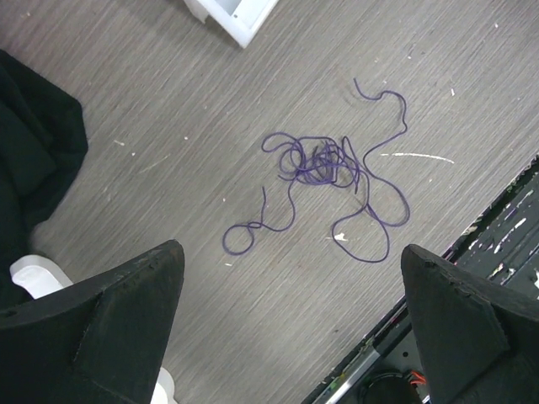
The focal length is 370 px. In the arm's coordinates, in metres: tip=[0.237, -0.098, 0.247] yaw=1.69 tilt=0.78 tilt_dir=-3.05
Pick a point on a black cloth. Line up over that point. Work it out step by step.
Black cloth: pixel (13, 135)
Spot straight below the gripper: (288, 200)
Gap right in the image ≈ -0.220 m
Gap up in the image ≈ 0.061 m
Image right, in the arm's axes = (cos(yaw), sin(yaw)) = (cos(1.69), sin(1.69)) = (-0.119, 0.993)
Image up, in the arm's axes = (-sin(yaw), cos(yaw)) = (-0.993, -0.119)
Move = gap right × image right + gap up × image up = -0.220 × (-0.119, 0.993) + 0.061 × (-0.993, -0.119) = (-0.034, -0.226) m
Target = tip + move = (0.237, -0.098) + (-0.034, -0.226) = (0.203, -0.324) m
Length of the move = √((-0.034)² + (-0.226)²) = 0.229 m
Already lined up (within 0.02 m)? 0.229 ≥ 0.02, so no
